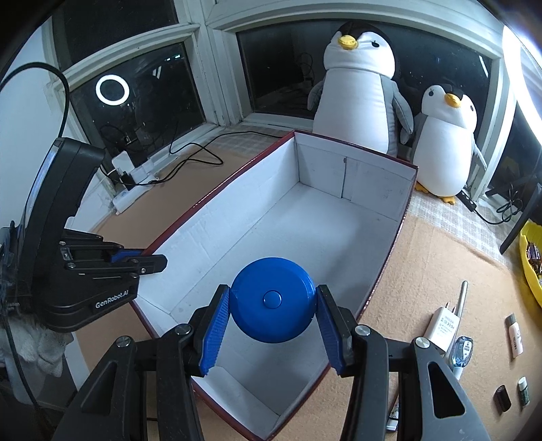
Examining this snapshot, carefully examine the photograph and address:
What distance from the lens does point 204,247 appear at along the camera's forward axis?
0.241 metres

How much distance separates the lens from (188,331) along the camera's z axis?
0.244 ft

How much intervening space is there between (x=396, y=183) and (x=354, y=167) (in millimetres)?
63

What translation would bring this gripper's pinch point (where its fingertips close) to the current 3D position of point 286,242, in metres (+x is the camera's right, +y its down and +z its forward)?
(0.018, -0.027, 0.157)

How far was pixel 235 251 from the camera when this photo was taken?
28.6cm

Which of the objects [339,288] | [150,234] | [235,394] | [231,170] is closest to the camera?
[235,394]

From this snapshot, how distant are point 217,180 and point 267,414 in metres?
0.399

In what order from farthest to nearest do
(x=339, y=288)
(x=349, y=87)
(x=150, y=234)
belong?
(x=150, y=234)
(x=349, y=87)
(x=339, y=288)

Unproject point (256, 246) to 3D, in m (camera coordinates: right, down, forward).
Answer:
(-0.021, 0.015, 0.288)

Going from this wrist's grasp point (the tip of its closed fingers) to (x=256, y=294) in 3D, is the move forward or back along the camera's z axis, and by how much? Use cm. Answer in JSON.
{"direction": "back", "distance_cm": 2.0}

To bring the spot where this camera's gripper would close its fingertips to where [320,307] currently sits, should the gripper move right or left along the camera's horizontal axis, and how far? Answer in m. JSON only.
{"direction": "right", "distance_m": 0.024}

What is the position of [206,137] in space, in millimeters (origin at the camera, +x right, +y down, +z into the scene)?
(-203, -303, 572)

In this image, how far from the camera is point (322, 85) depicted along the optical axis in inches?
12.78

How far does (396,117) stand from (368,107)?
65 millimetres

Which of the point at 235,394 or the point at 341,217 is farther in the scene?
the point at 341,217

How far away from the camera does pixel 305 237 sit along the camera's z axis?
11.29 inches

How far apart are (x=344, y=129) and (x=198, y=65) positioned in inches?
18.79

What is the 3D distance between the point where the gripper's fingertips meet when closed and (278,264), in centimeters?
2.5

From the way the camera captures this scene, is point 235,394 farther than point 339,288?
No

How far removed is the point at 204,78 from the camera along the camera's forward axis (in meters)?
0.470

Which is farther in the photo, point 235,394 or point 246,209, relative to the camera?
point 246,209

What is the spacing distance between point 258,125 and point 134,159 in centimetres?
36.7

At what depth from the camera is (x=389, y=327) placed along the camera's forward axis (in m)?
0.194

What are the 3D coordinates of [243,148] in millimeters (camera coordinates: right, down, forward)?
(-71, -215, 484)

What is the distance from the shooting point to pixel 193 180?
16.69 inches

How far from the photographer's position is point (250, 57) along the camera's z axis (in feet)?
1.453

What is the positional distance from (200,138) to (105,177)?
1.019ft
